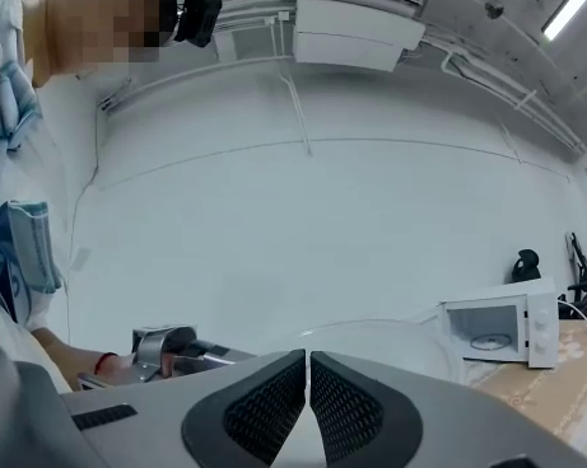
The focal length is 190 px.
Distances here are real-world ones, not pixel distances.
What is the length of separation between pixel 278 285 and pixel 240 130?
109.9 cm

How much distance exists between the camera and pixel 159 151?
1.250 meters

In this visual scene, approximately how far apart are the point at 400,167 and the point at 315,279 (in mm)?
1007

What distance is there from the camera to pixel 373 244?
1079 millimetres

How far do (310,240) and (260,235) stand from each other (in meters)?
0.281

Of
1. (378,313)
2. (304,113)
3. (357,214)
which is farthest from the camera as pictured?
(304,113)

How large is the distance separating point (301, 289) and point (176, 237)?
0.803m

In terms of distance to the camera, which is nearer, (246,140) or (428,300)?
(428,300)

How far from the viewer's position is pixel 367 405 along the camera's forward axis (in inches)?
2.05

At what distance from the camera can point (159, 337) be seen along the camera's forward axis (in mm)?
148

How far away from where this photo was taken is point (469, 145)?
1400mm

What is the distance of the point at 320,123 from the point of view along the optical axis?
4.370 feet

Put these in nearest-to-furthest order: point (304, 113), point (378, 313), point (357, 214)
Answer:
1. point (378, 313)
2. point (357, 214)
3. point (304, 113)

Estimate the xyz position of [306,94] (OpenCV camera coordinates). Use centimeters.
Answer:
(8.8, -115.4, 143.2)

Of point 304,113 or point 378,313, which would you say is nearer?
point 378,313

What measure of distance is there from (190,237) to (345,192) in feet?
3.197

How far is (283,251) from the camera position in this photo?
1.062 m

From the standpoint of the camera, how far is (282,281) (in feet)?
3.336

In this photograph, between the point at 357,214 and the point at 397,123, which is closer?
the point at 357,214

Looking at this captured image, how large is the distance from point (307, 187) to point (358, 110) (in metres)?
0.884

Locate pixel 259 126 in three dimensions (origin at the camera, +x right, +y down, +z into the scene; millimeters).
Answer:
(-251, -773, 1308)

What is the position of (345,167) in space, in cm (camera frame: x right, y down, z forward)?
(33.8, -44.6, 122.4)

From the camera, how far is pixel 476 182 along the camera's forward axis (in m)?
1.273
